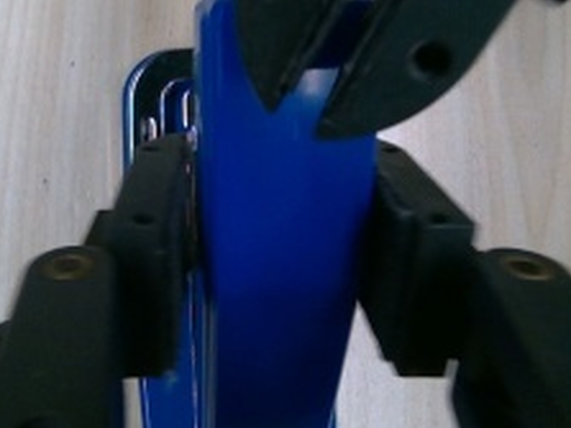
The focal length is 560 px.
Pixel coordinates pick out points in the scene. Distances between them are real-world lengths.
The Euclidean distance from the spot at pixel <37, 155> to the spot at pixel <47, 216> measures 1.8 centimeters.
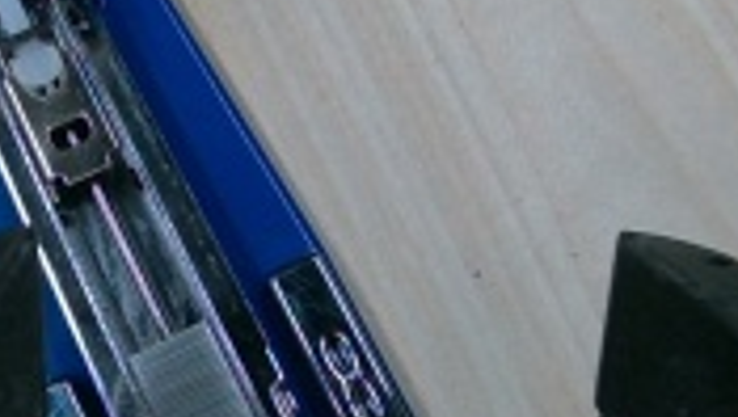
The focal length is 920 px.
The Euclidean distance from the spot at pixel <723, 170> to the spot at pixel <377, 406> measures 7.8 centimeters.
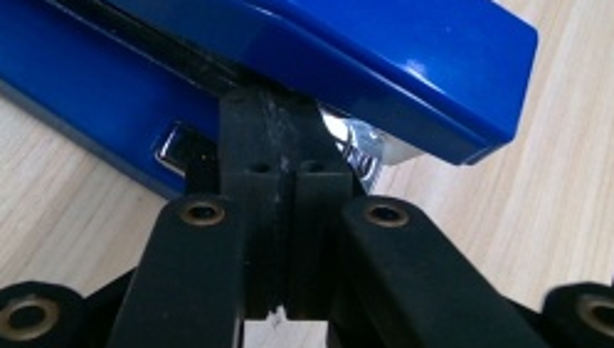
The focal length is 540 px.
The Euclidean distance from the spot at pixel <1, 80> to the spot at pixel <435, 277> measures 9.1 centimeters.
